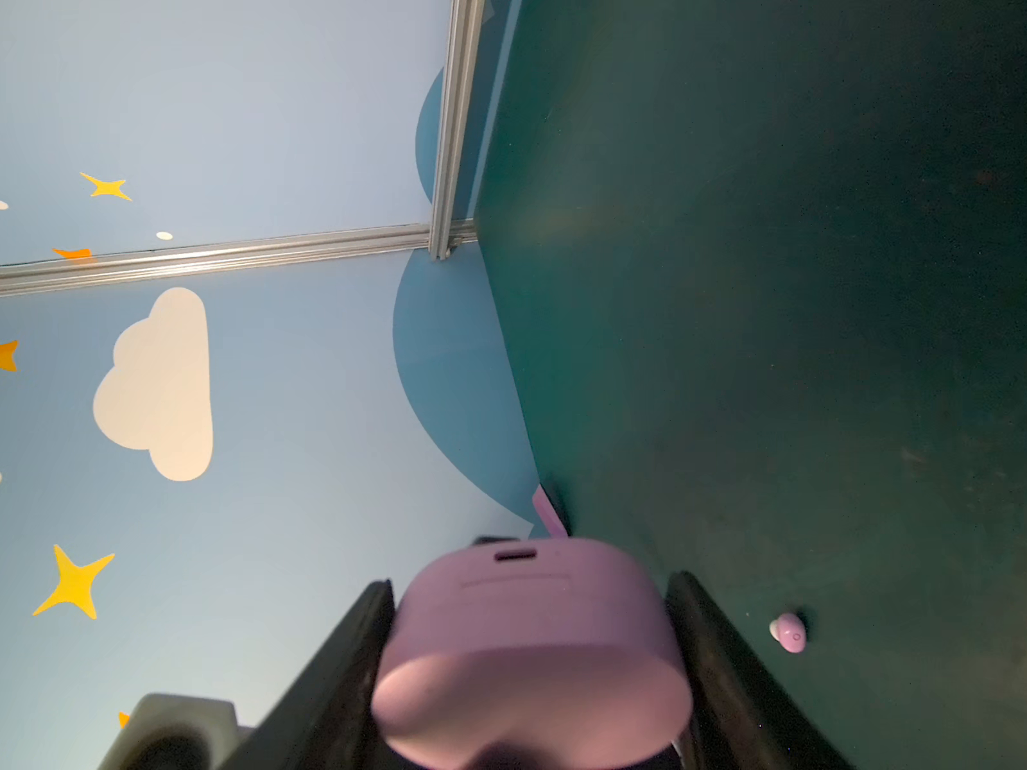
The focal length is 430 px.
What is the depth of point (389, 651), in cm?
7.7
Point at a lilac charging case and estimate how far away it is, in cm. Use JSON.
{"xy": [533, 656], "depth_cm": 7.1}
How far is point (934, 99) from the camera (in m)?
0.17
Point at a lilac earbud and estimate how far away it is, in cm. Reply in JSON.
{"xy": [786, 627], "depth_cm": 27.4}
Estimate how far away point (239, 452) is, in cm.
69.6
